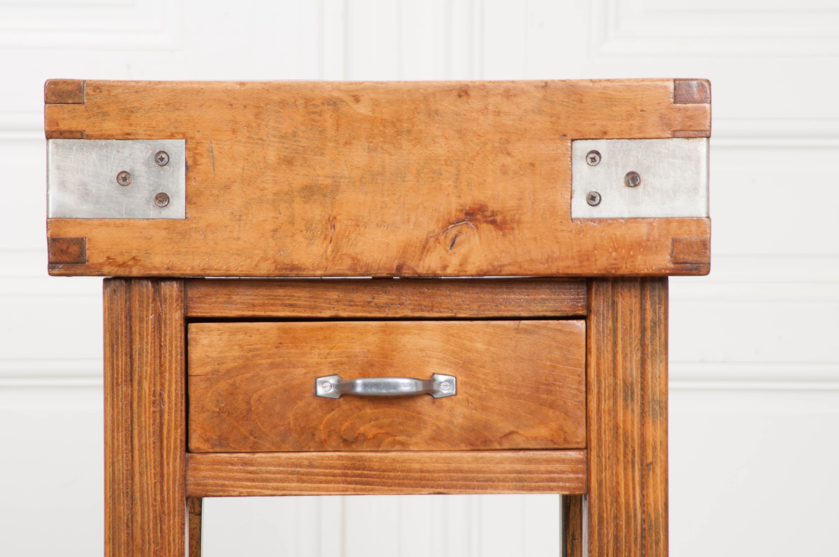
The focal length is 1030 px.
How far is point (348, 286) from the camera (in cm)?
79.1
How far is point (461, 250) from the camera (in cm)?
76.8
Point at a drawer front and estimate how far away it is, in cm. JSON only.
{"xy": [299, 353], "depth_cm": 78.7}
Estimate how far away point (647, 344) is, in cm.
78.4
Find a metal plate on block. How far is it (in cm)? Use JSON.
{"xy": [116, 178], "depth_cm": 76.6}
